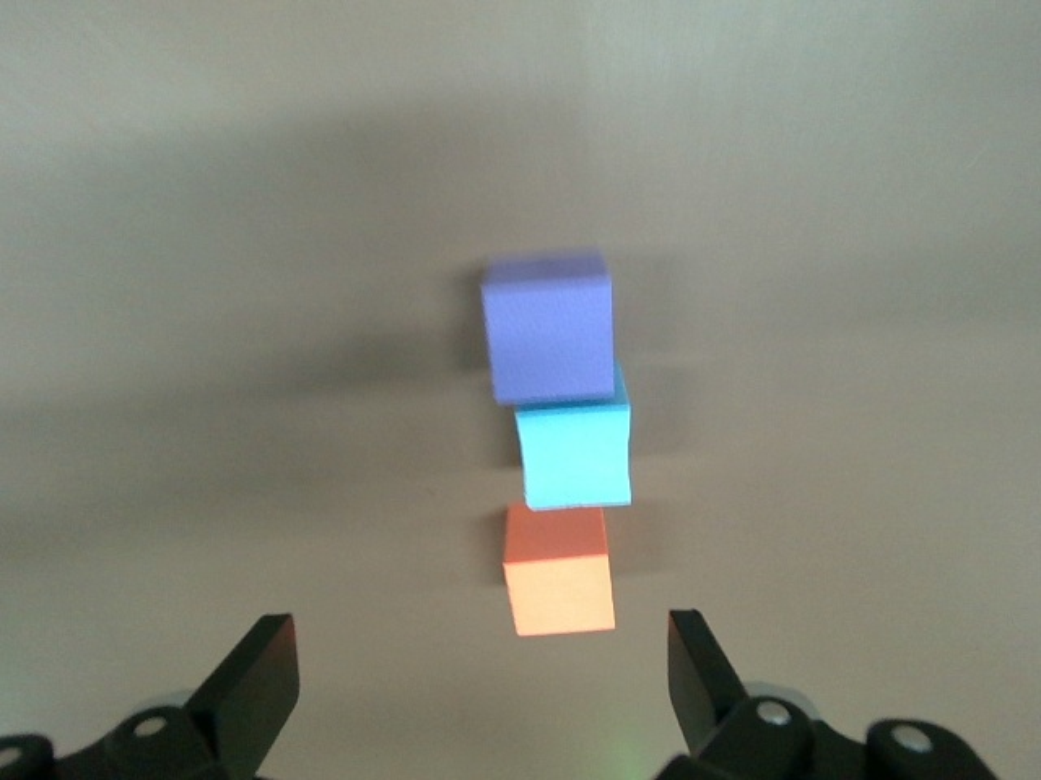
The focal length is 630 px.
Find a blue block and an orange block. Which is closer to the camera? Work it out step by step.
Blue block: at (547, 301), depth ≈ 29.6 cm
Orange block: at (555, 561), depth ≈ 37.3 cm
Depths: 29.6 < 37.3
Answer: blue block
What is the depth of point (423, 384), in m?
0.39
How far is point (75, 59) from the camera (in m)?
0.31
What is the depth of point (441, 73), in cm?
30.5
